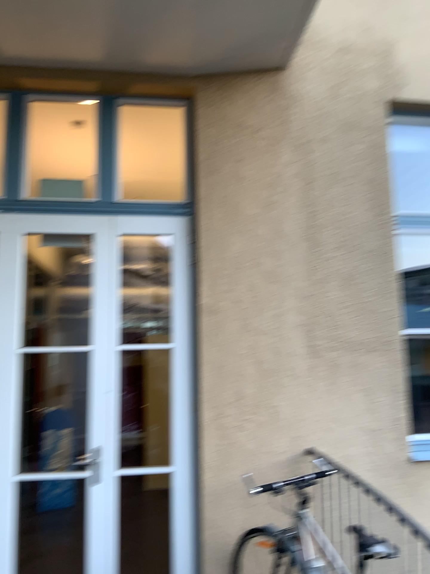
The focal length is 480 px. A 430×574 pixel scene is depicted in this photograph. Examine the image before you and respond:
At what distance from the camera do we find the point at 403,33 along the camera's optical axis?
11.4 ft

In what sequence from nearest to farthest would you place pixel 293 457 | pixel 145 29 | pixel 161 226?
pixel 145 29
pixel 293 457
pixel 161 226

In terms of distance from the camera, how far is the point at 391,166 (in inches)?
133

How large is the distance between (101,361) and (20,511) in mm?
2782

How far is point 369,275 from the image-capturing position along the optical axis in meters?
3.22

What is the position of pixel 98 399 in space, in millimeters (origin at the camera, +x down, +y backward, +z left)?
(768, -3098, 751)

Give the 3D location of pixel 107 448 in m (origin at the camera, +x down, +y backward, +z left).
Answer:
(1.07, -3.04, 0.68)

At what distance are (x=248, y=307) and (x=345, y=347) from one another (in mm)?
690

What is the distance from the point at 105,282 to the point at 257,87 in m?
1.71

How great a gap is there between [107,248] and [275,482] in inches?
72.8

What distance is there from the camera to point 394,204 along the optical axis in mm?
3354

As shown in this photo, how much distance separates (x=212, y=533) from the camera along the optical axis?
2.97 m

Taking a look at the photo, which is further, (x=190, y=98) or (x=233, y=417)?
(x=190, y=98)

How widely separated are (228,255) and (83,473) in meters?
1.67

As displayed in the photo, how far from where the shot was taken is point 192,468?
3.11 metres

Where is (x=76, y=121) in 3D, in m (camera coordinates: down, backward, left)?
(-1.29, -3.84, 1.11)

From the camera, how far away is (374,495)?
3.03m

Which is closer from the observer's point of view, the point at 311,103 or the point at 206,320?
the point at 206,320

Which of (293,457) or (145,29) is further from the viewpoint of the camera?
(293,457)

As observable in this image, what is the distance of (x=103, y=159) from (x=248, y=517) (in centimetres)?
259

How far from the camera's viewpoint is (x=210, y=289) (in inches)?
123

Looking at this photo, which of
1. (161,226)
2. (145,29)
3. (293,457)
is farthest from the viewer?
(161,226)

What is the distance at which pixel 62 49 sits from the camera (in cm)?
299
